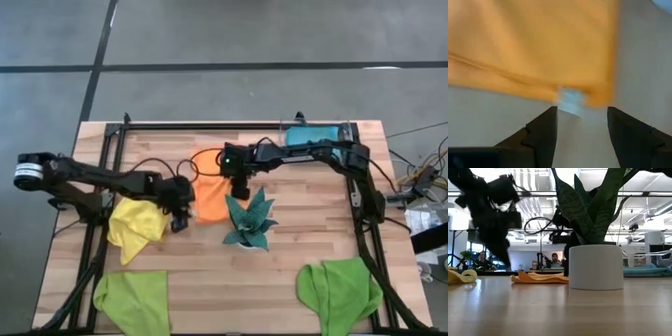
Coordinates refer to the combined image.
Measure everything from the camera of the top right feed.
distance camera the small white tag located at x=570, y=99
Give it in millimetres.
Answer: 153 mm
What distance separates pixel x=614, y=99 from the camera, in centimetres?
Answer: 15.9 cm
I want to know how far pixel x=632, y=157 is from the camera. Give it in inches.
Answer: 2.8 in
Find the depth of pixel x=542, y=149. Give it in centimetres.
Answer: 6.9 cm
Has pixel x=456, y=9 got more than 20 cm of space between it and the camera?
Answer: no
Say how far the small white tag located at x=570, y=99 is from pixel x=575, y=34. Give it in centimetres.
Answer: 6.6 cm
